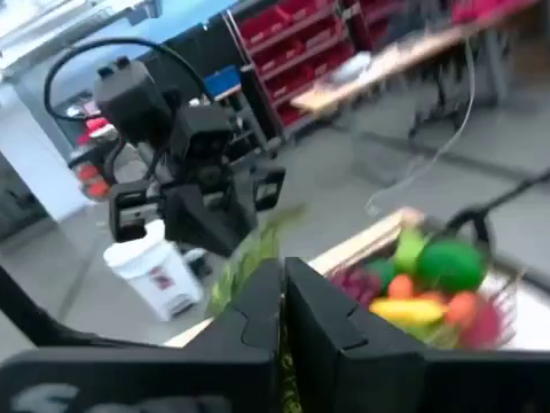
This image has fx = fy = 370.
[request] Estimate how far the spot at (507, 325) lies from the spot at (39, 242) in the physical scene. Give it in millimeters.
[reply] The spot at (39, 242) and the spot at (507, 325) sit about 6041 millimeters from each other.
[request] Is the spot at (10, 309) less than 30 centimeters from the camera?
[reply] Nope
